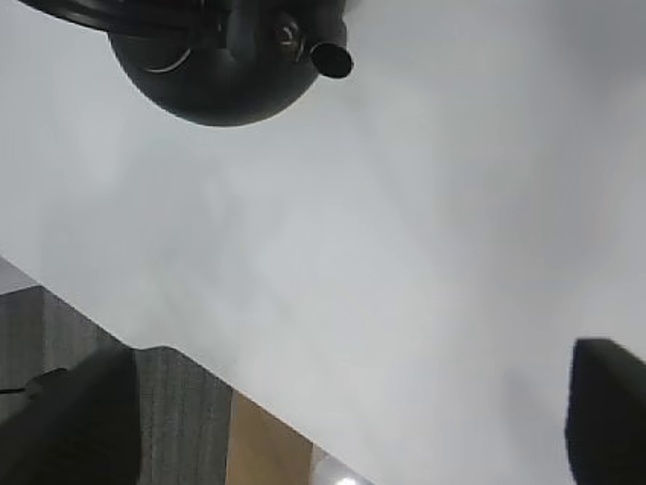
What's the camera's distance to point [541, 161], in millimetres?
Around 350 mm
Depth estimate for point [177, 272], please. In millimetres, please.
Around 515 mm
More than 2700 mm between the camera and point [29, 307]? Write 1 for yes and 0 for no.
0
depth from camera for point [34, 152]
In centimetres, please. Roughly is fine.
Around 60 cm
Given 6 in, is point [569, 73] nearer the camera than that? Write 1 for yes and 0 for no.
0
